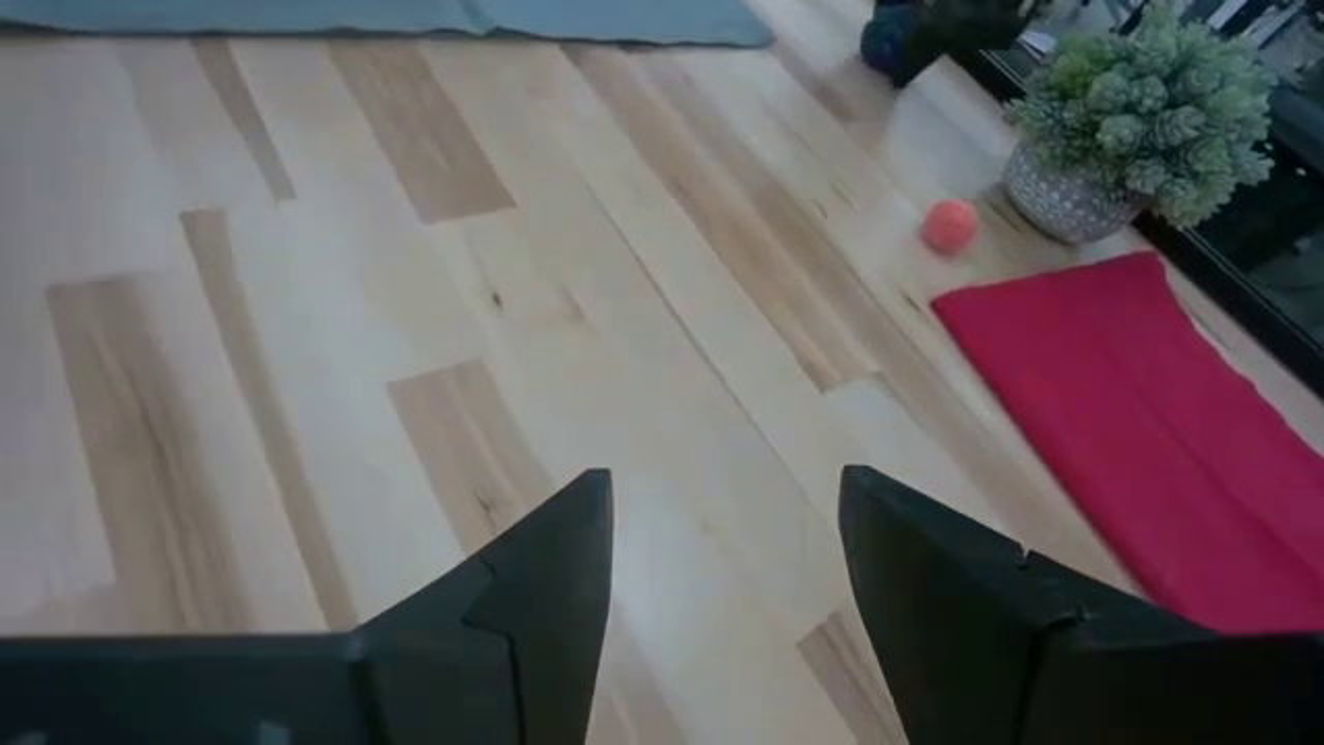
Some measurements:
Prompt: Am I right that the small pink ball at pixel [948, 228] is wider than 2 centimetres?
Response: yes

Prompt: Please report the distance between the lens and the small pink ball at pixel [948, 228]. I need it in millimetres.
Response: 410 millimetres

